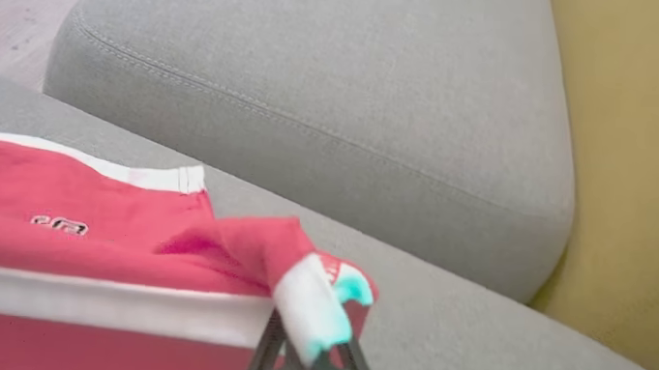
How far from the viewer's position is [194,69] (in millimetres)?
453

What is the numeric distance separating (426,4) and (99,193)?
1.561 ft

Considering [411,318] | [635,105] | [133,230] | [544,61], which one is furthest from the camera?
[544,61]

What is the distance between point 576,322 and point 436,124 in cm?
24.5

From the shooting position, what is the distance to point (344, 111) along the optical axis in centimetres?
46.2

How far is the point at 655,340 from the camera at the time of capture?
42.2cm

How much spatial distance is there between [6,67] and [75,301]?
0.93 m

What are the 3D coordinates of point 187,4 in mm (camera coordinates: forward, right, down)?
(479, -135, -169)

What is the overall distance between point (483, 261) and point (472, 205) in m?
0.07

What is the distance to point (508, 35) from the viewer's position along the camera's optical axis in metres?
0.65

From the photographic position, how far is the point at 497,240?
48.2 cm

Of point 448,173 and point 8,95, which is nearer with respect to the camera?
point 8,95

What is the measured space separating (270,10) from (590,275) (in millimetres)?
415

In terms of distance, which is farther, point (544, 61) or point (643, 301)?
point (544, 61)

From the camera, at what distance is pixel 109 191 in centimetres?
26.7

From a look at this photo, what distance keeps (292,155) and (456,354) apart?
254 millimetres

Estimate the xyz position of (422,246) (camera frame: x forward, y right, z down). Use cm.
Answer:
(48.6, 9.4, 6.3)

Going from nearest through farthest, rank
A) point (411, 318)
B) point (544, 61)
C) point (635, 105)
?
point (411, 318) → point (635, 105) → point (544, 61)

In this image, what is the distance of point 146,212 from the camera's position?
0.27 m

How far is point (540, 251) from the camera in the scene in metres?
0.49

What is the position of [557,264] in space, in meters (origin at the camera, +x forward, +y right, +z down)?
(0.528, 0.250, 0.087)

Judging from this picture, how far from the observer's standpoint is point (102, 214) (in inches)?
9.71

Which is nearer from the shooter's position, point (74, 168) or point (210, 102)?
point (74, 168)
